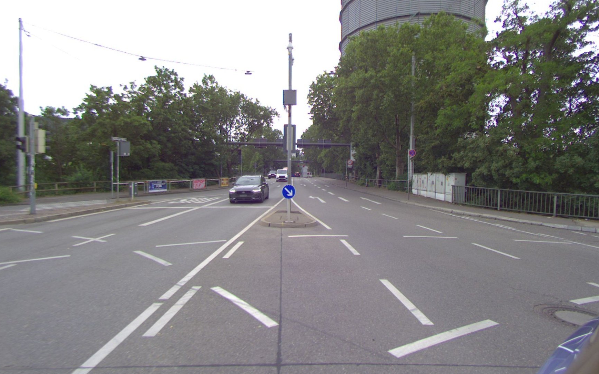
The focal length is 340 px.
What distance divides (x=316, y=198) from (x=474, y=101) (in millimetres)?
10461

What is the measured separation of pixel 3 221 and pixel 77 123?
67.5 feet

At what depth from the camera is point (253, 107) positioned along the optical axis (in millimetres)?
47895

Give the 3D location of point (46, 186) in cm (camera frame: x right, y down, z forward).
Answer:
(-1932, -7, 2585)

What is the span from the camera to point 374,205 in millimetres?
17232

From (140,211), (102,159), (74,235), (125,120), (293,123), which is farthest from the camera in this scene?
(102,159)

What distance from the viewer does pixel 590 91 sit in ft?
66.1

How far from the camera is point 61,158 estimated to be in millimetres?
27817

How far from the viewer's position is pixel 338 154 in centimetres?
6485

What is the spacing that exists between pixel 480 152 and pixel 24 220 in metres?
18.9

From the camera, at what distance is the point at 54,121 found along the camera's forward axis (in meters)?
30.1

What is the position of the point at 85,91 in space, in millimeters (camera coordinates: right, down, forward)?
(-18043, -7740, 28426)

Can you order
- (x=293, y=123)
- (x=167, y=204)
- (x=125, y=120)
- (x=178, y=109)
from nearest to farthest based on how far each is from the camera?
(x=293, y=123) < (x=167, y=204) < (x=125, y=120) < (x=178, y=109)

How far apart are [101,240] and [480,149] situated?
54.6 feet

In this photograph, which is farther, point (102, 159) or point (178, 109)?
point (178, 109)

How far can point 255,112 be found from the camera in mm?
48827

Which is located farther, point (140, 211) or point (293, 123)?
point (140, 211)

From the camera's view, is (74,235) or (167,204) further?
(167,204)

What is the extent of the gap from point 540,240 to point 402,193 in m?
15.2

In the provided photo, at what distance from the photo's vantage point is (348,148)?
52107 mm

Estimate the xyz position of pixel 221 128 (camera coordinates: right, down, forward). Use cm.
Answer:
(-1084, -779, 4717)

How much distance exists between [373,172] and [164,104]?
23.6 meters

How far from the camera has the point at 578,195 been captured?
558 inches
